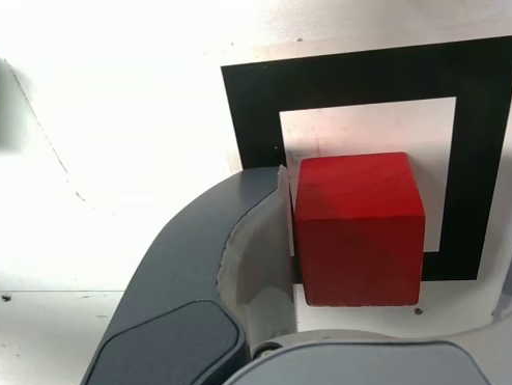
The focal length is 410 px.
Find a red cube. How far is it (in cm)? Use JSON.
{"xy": [359, 208], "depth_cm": 12.3}
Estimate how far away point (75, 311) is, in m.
0.230
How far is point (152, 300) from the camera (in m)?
0.078
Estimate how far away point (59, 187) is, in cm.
17.8
